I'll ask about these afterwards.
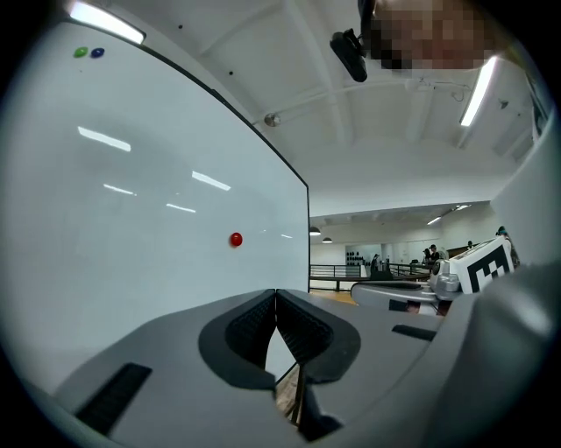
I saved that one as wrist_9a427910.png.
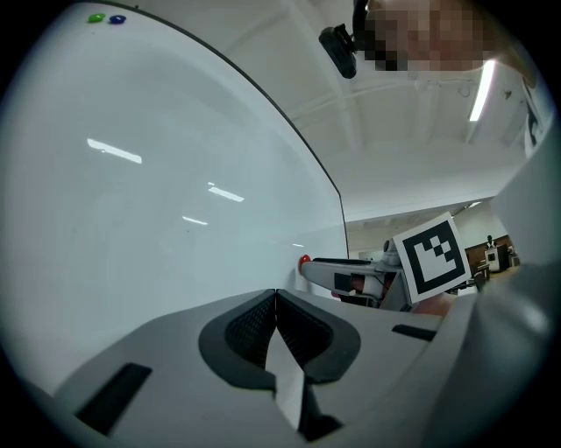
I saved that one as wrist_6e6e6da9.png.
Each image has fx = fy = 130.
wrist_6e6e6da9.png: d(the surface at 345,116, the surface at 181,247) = 2437 mm
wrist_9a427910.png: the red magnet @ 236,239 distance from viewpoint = 272 mm
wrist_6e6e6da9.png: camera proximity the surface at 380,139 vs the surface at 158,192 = the surface at 158,192
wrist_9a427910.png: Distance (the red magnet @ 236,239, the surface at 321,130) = 2685 mm
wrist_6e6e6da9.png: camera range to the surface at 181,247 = 81 mm
